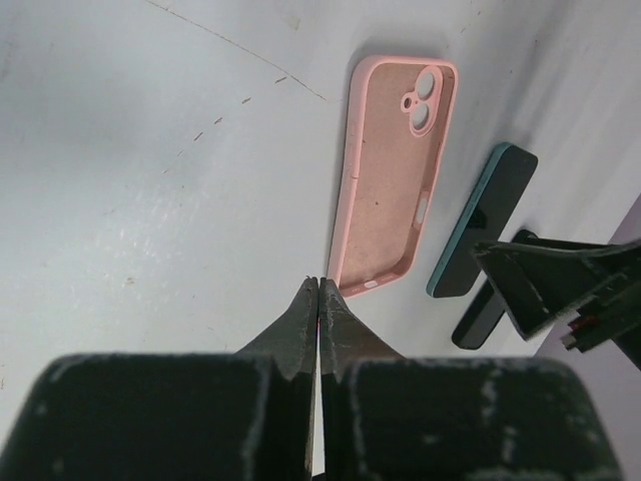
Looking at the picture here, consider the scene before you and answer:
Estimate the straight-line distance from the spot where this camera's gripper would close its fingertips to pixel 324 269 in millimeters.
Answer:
106

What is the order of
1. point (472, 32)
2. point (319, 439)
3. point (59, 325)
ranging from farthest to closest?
point (472, 32) → point (59, 325) → point (319, 439)

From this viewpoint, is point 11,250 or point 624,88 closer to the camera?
point 11,250

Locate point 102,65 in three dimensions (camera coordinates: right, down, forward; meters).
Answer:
(-0.077, -0.062, 0.135)

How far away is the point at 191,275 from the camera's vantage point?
0.195m

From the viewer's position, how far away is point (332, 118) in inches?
8.05

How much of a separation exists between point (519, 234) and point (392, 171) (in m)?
0.241

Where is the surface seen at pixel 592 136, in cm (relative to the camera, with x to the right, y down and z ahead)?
(29.5, -11.7, 42.5)

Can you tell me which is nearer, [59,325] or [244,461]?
[244,461]

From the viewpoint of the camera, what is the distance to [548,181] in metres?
0.407

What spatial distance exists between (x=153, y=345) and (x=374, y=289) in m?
0.149

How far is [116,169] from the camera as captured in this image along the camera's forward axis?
0.501 ft

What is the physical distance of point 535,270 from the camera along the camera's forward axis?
10.38 inches

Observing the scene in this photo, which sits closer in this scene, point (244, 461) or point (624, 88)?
point (244, 461)

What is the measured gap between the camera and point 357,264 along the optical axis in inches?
10.61

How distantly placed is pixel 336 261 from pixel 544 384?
216 mm

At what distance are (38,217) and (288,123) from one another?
0.366 ft

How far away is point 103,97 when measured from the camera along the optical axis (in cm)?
13.9

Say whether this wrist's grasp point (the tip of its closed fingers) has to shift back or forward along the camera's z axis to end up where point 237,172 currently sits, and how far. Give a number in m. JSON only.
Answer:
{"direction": "forward", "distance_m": 0.037}

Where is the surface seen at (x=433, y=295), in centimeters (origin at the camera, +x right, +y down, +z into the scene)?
(9.9, 4.7, 35.5)

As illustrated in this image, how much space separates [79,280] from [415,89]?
0.657 feet

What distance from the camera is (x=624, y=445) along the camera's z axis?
0.658m

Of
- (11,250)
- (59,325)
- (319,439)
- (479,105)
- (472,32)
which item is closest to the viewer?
(319,439)

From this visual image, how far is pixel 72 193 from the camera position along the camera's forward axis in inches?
5.78

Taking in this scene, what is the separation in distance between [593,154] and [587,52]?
159 millimetres

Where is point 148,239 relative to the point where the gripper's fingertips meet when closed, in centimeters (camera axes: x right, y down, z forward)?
(-7.6, -1.9, 2.4)

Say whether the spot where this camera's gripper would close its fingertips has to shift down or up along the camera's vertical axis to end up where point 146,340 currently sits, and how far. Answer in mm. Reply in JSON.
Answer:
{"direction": "down", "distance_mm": 31}
